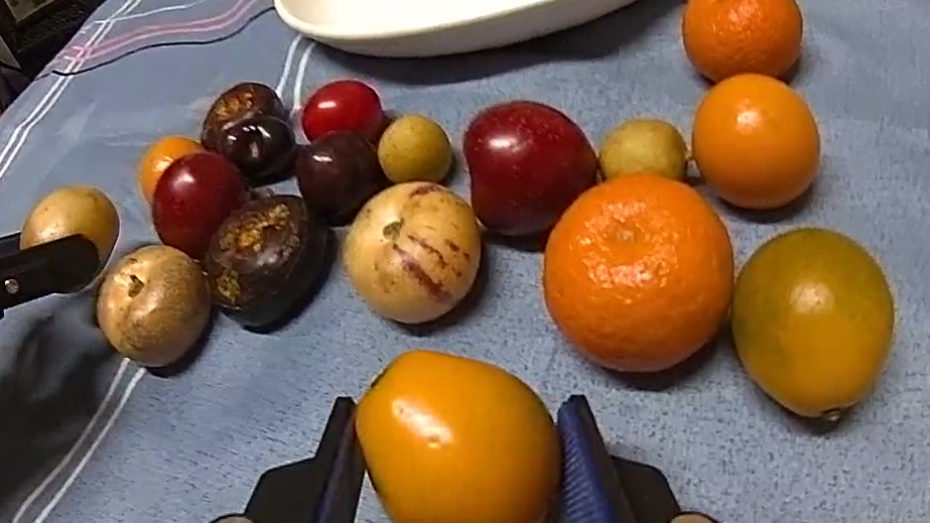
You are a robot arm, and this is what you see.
Does the orange-yellow fruit at [638, 257] measure less than 4.1 inches from side to side? Return a boolean.
=> true
What's the depth to the orange-yellow fruit at [638, 257]? Reply in plain English.
=> The distance from the camera to the orange-yellow fruit at [638, 257] is 5.0 inches.
Along the viewing direction, how far away is the speckled yellow round fruit at [812, 302]? Reply in plain English.
=> Along the camera's viewing axis, the speckled yellow round fruit at [812, 302] is 4.3 inches out.
